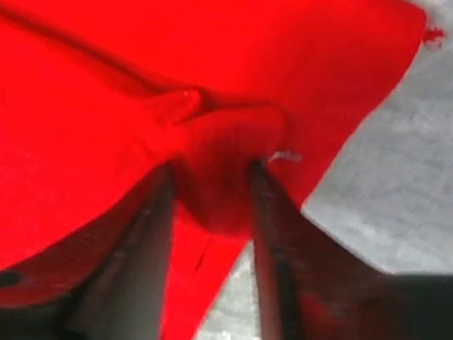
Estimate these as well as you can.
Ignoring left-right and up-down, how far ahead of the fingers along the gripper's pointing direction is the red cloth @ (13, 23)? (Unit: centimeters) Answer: 2.3 centimeters
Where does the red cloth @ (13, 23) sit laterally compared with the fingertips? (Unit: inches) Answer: left by 1.9 inches
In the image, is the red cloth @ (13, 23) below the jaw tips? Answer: no
